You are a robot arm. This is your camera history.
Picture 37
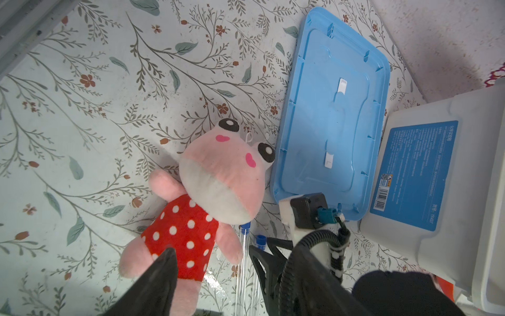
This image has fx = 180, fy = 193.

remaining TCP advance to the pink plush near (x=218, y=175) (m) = 0.091
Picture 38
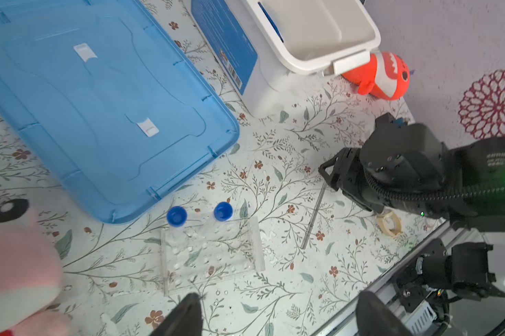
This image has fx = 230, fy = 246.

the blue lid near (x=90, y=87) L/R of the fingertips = left
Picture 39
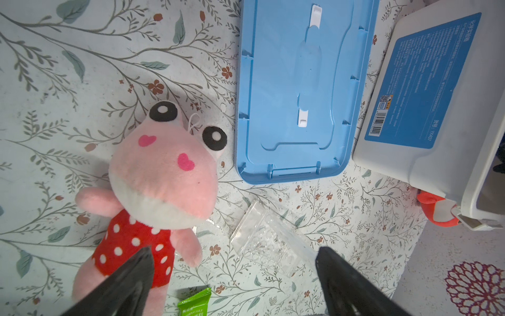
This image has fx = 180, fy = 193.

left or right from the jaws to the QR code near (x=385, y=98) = right
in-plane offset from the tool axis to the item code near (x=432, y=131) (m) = right 0.289, up 0.004
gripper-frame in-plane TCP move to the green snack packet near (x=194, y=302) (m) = left 0.064, down 0.227
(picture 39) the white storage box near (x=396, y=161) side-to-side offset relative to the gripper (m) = right 0.266
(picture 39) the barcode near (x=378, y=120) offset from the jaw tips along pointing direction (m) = 0.258
